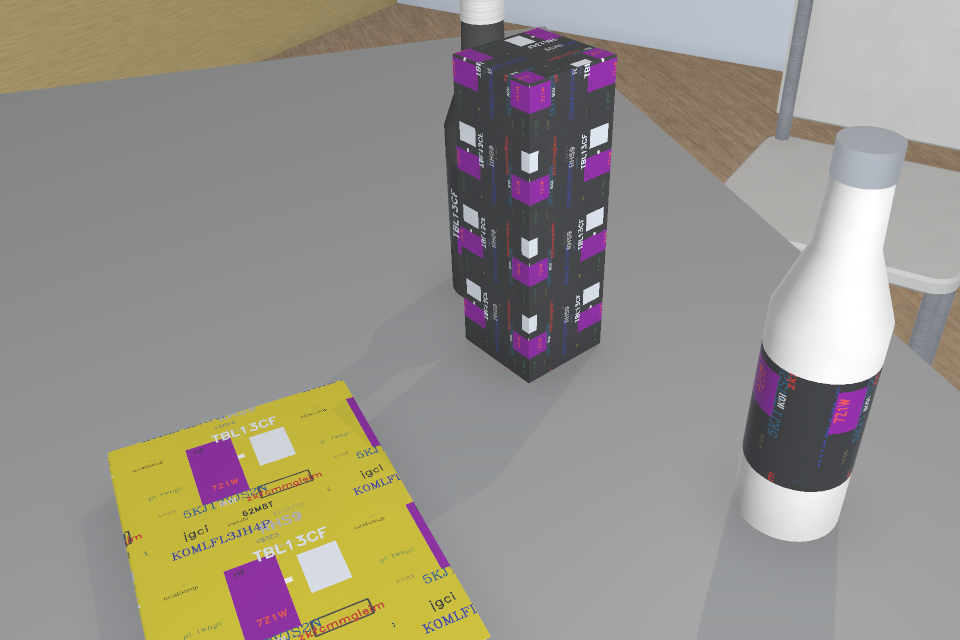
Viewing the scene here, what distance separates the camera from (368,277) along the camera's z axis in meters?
0.752

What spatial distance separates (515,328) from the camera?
2.028 feet

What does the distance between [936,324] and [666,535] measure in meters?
1.581

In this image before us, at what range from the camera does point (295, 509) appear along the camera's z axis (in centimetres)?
50.0

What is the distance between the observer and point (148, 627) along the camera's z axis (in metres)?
0.440

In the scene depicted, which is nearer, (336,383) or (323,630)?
(323,630)

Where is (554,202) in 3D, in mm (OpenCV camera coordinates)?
(46, -73, 565)

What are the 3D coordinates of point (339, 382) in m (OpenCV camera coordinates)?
(-0.091, 0.040, 0.589)

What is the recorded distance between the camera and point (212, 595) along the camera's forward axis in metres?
0.454

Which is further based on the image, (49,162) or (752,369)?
(49,162)

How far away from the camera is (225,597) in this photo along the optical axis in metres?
0.453

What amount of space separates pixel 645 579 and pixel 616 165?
0.509m

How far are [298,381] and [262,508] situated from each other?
15.5 cm

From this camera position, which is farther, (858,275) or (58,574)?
(58,574)

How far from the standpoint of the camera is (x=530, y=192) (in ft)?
1.795

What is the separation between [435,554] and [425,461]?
0.108 m

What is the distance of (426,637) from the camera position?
1.414 ft
